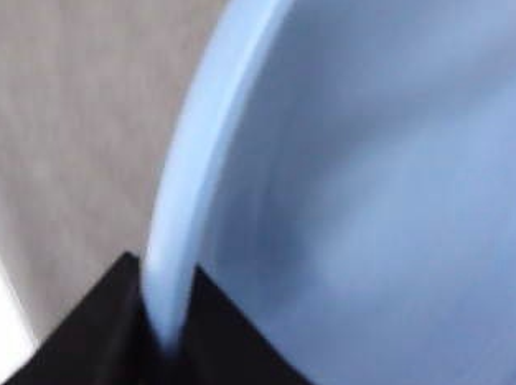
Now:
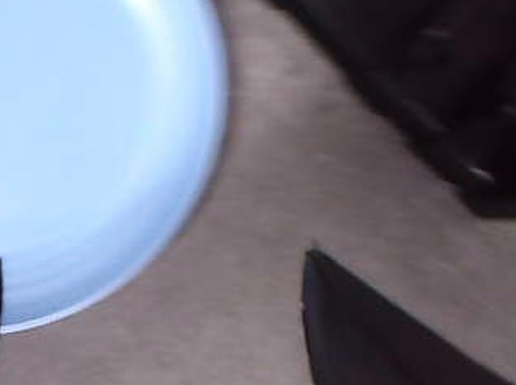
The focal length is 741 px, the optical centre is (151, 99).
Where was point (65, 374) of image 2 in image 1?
hidden
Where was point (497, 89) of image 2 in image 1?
out of view
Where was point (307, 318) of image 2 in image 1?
on the gripper
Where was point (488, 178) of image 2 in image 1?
out of view
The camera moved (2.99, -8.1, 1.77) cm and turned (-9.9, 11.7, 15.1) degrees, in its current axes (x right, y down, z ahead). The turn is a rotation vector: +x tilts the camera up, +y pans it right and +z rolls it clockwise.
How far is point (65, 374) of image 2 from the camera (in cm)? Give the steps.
Same point in image 1: hidden, so can't triangulate
Depth ≈ 32.5 cm
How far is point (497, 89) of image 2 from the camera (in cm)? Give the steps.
Same point in image 1: out of view, so can't triangulate
Depth ≈ 35.3 cm
